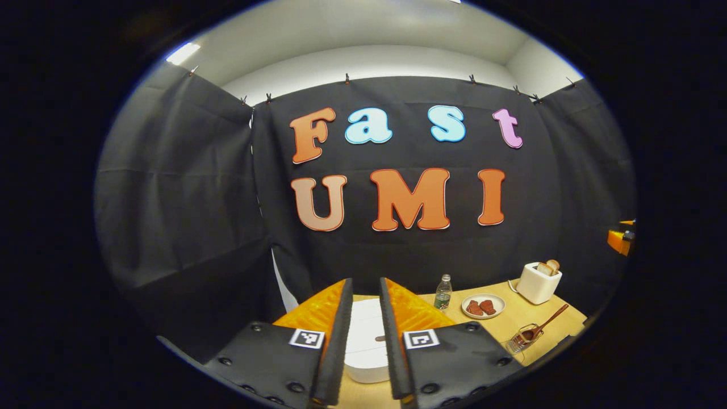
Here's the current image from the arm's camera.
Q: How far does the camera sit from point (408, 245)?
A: 80.8 cm
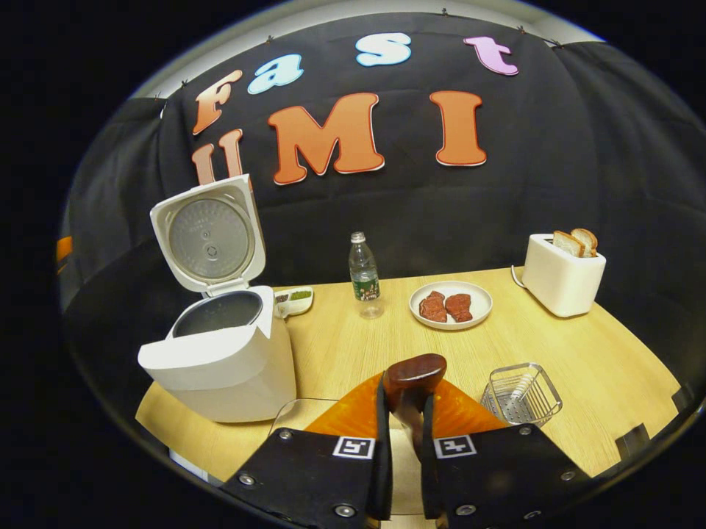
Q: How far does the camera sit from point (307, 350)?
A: 45.9 cm
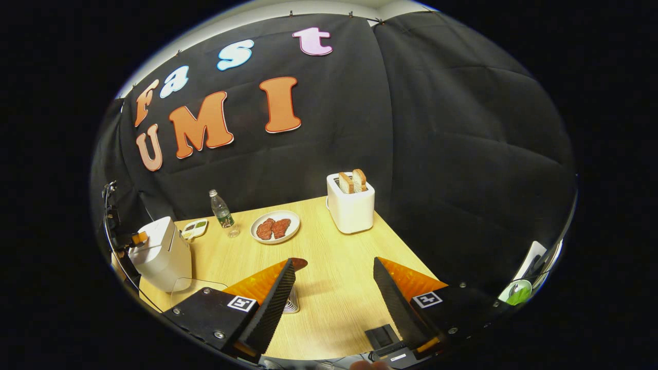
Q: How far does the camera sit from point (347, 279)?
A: 33.6 cm
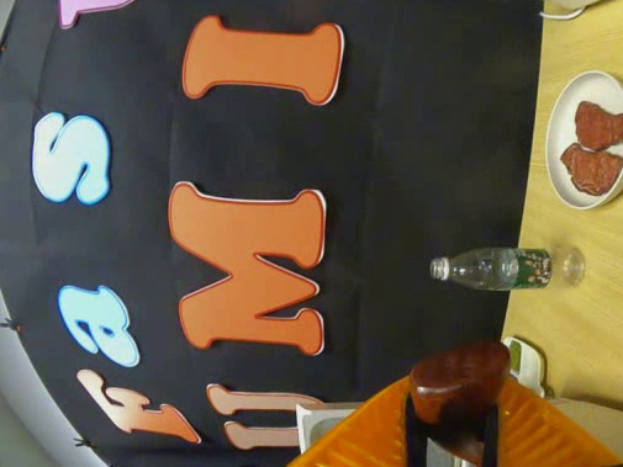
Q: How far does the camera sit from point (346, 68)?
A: 61.4 cm
